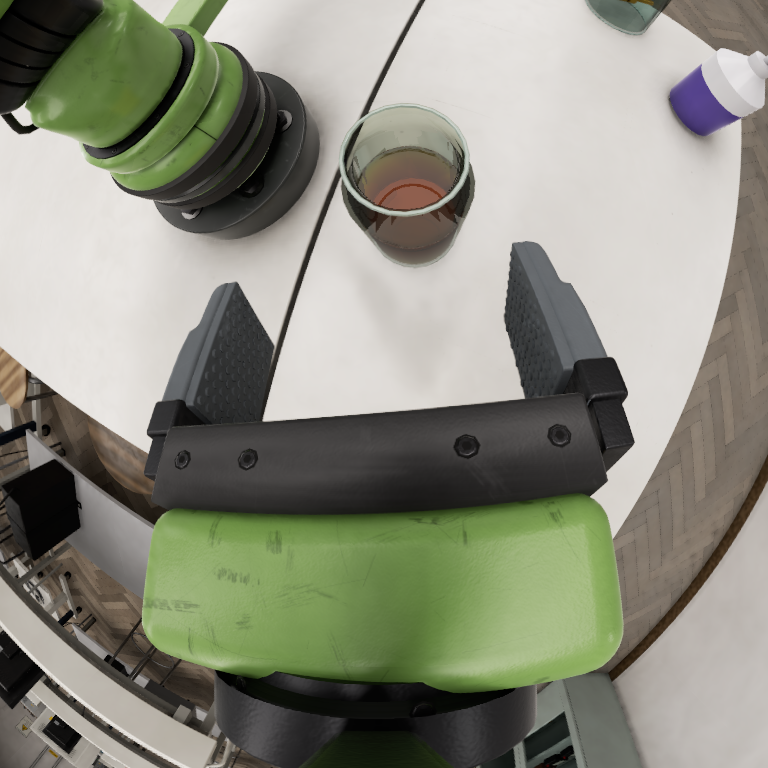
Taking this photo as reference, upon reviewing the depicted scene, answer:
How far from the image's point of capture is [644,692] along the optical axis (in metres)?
1.149

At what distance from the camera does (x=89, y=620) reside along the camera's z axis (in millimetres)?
2070

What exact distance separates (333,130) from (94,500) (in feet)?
5.816

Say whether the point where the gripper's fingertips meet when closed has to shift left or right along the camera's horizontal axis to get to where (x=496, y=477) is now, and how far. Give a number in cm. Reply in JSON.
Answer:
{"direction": "right", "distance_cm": 2.2}

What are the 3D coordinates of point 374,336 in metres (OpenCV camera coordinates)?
(-0.009, -0.044, 0.331)

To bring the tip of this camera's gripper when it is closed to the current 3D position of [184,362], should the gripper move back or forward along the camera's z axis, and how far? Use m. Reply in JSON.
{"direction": "back", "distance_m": 0.030}

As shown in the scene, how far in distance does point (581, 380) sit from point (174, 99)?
0.248 metres

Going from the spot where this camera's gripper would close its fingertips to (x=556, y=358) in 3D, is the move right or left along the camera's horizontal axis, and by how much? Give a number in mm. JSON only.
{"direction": "right", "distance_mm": 45}

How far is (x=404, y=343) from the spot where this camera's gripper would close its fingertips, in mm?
203

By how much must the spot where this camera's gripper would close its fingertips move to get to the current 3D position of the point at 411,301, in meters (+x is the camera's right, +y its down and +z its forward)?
(0.027, -0.043, 0.193)

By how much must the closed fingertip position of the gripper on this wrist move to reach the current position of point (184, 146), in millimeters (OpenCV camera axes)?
(-129, -125, 48)

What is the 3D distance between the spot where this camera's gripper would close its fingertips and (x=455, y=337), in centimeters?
20.7

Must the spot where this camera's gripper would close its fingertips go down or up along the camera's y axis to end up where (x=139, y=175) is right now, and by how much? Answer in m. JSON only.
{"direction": "up", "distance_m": 0.115}

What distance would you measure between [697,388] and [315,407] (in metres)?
1.591

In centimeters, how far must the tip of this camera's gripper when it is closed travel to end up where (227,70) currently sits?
21.1

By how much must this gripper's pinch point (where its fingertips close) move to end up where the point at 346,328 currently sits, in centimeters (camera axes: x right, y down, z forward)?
(-3.2, -2.0, 20.4)

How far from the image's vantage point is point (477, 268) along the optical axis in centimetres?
30.7

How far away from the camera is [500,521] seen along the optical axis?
5.4 centimetres

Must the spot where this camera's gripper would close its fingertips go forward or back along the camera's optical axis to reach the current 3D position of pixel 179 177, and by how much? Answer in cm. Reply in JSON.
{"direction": "forward", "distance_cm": 6.7}

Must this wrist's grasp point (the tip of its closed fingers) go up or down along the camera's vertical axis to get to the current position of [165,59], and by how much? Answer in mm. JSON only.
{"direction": "up", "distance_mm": 155}
